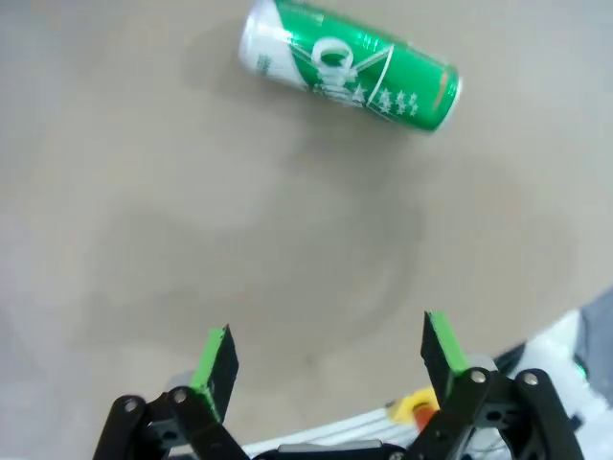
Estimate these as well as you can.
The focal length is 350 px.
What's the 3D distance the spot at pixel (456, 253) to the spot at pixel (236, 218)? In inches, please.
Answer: It comes to 7in.
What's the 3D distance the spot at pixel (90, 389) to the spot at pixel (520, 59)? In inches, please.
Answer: It comes to 20in.
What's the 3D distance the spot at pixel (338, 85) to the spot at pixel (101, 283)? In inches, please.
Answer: It comes to 9in.
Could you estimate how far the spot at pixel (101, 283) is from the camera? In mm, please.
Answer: Maybe 252mm.
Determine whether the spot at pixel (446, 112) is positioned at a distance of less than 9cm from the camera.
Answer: Nope
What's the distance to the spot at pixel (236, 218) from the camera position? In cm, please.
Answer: Roughly 25cm from the viewpoint.
